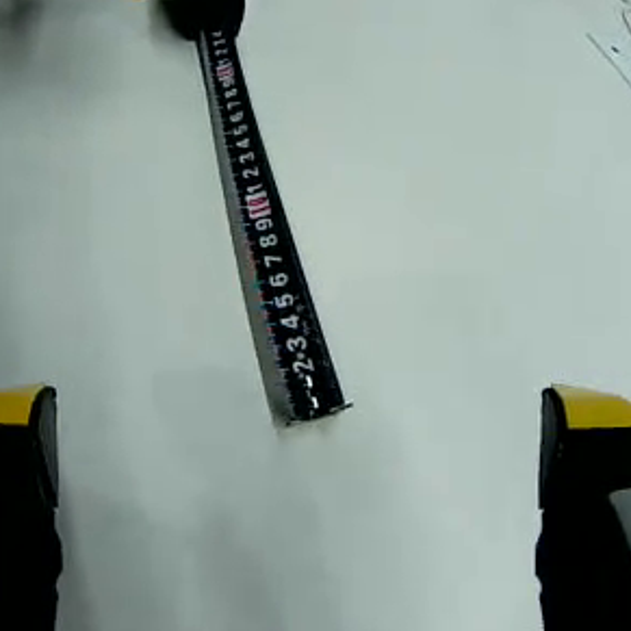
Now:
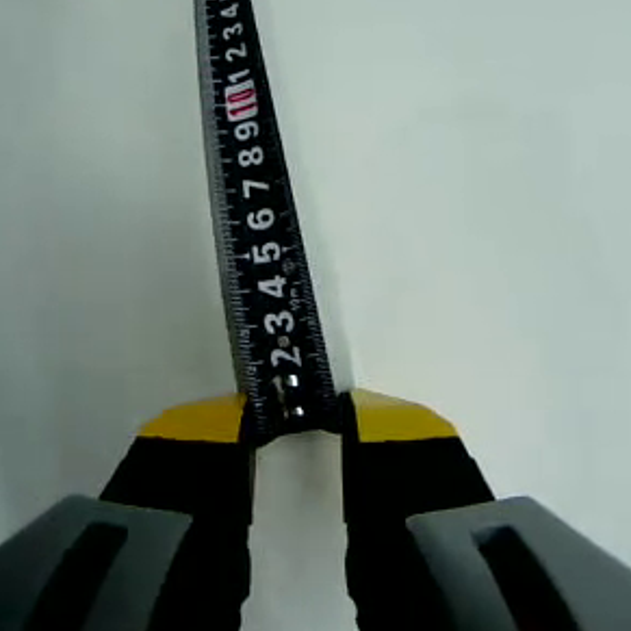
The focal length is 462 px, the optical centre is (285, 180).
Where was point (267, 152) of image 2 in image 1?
[272, 241]
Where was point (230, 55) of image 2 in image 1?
[247, 174]
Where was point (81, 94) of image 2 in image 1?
[123, 198]
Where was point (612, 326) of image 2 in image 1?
[522, 349]
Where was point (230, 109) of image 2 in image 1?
[251, 210]
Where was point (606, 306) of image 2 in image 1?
[514, 336]
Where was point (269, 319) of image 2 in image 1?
[283, 346]
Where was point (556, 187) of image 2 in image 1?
[467, 259]
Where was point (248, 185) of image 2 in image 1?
[260, 262]
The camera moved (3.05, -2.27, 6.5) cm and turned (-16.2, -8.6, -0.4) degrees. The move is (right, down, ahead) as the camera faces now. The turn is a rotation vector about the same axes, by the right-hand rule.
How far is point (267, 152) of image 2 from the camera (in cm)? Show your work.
In image 1: (272, 241)
Lens distortion: small
Corrected for the turn = (272, 241) rotated by (16.2, 8.6, 0.4) degrees = (342, 109)
Disparity in x = 342 - 267 = 75 px
Pixels from centre = 342 - 285 = 57 px
Depth = (focal length · move right - pixels from centre · move ahead) / disparity = (462 · 3.05 - 57 · 6.5) / 75 = (1409.1 - 370.5) / 75 = 1038.6 / 75 = 13.8 cm
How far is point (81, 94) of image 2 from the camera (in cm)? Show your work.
In image 1: (123, 198)
Lens distortion: too large to triangulate
Estimated depth ≈ 16.3 cm
